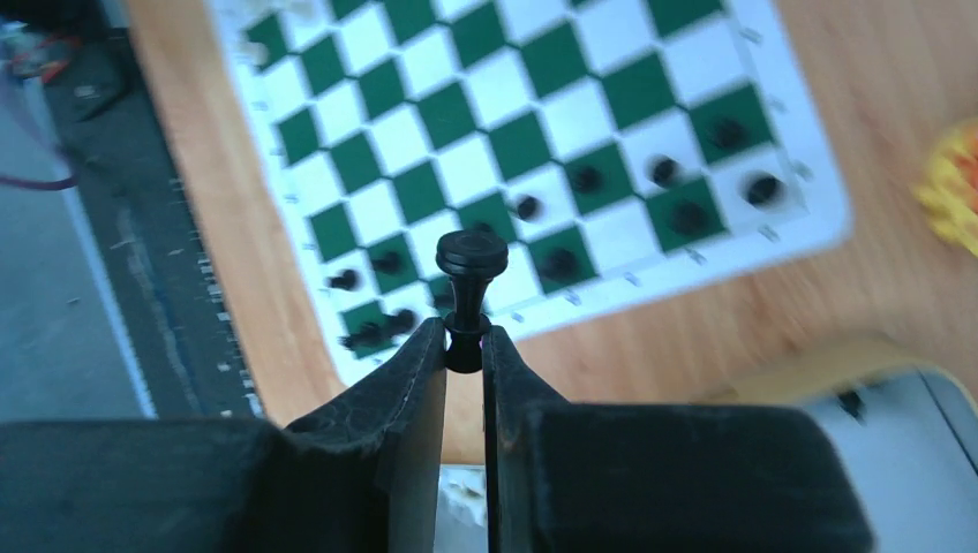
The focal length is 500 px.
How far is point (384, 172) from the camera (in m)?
0.34
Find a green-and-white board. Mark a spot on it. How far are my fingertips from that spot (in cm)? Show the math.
Where the fingertips would meet: pixel (464, 333), depth ≈ 14.9 cm
Green-and-white board: pixel (439, 108), depth ≈ 31.8 cm
Forward = object depth - fingertip depth = 31.8 - 14.9 = 16.9 cm
Right of the fingertips ≈ -2.2 cm
Down from the fingertips ≈ -12.4 cm
Straight-line distance = √(forward² + right² + down²) = √(16.9² + (-2.2)² + (-12.4)²) = 21.1 cm
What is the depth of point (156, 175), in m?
0.41
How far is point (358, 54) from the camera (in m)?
0.33
